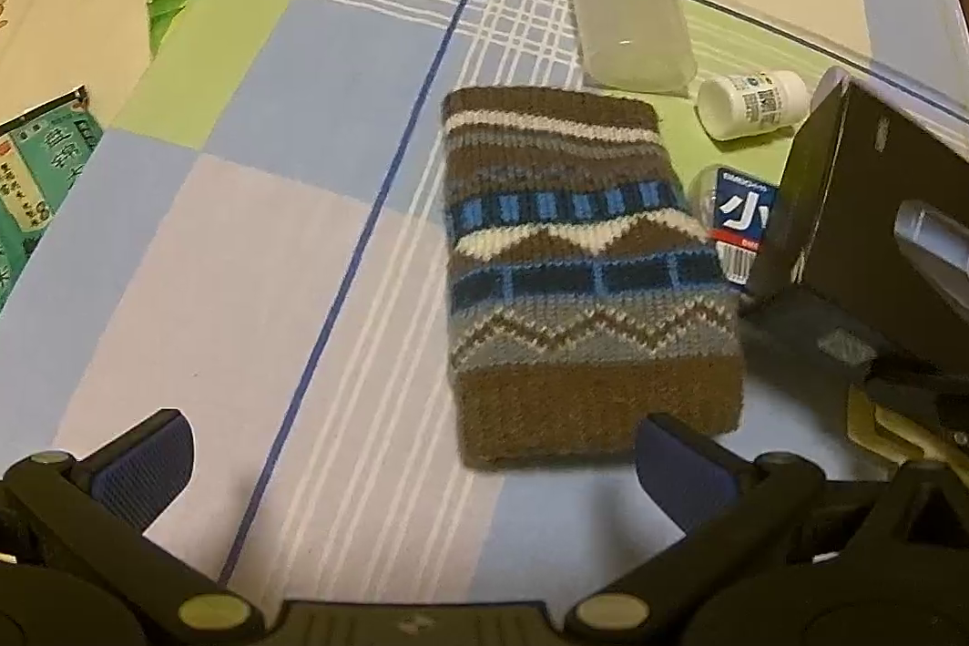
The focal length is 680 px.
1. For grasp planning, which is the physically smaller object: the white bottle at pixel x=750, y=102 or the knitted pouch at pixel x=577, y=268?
the white bottle
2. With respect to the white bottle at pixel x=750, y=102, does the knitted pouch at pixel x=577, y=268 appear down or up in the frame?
down
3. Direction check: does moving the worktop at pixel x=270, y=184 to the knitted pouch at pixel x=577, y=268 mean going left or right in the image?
right
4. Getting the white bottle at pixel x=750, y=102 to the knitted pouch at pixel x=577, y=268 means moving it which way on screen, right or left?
left
